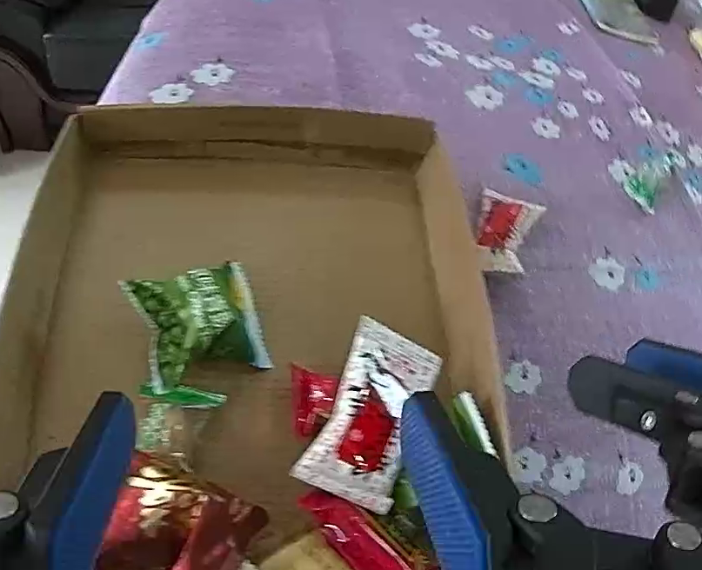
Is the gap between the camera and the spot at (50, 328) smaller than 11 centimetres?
no

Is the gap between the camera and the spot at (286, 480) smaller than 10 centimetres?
no

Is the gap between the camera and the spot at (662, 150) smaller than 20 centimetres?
no

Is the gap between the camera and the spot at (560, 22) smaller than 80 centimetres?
yes

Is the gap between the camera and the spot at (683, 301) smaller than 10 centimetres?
no

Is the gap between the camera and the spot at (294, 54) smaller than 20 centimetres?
no

